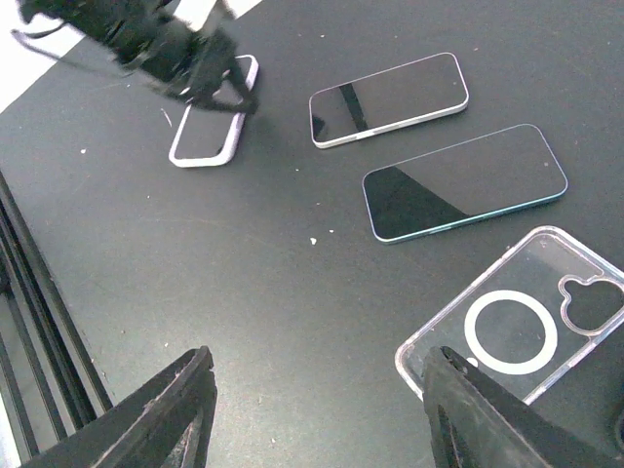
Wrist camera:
Q1. From fingertips to the phone case near (x=529, y=278), what's the distance?
Options: 23.1 cm | 9.7 cm | 15.0 cm | 35.6 cm
A1. 23.1 cm

